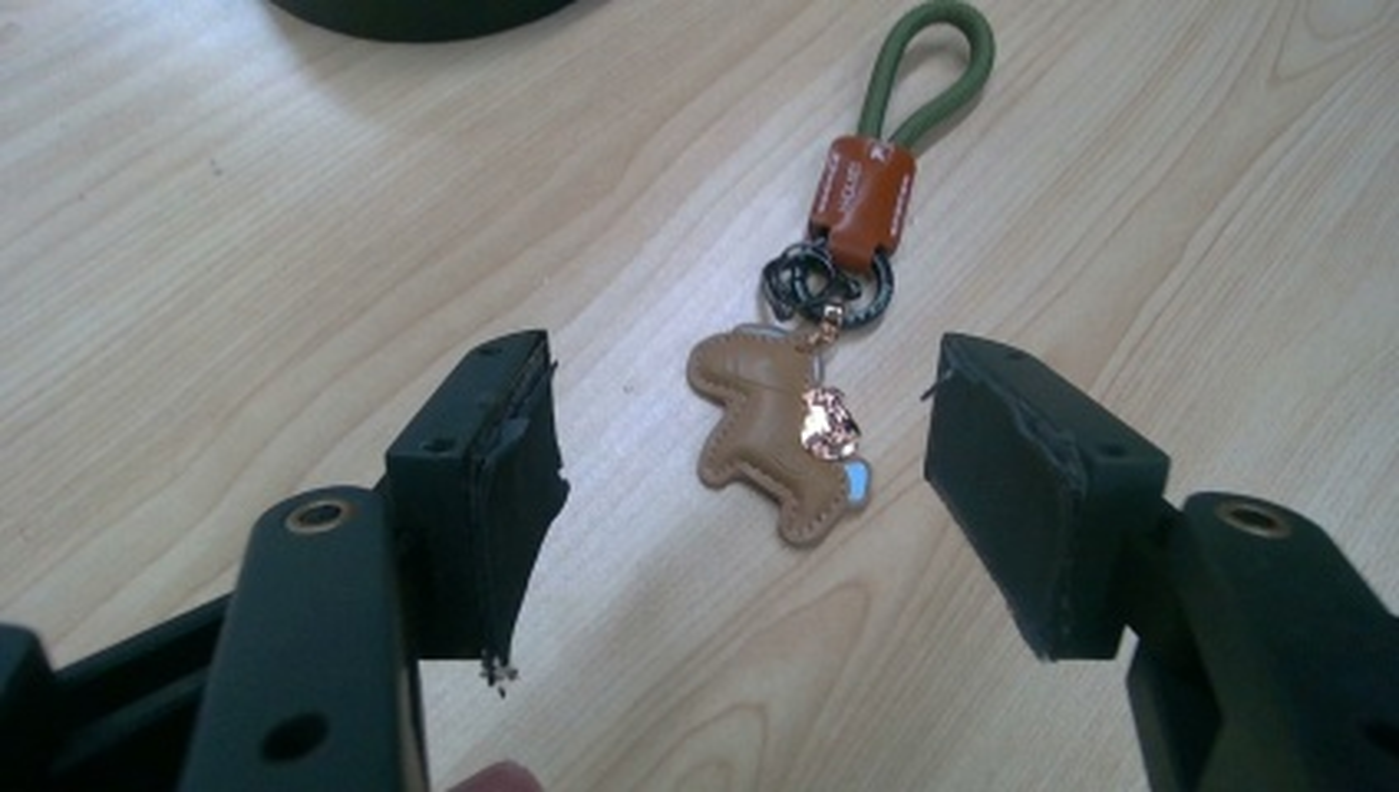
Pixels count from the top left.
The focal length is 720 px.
The spot occupied by the keychain at (783,437) is where the orange leather clasp at (866,179) needs to end up; what move in the camera's left/right, up/down and forward/back directions gets it there? In mm, please. Positive means right and down and forward. (-25, 70, -22)
Would a finger opening of 50 mm be too small for the orange leather clasp? Nope
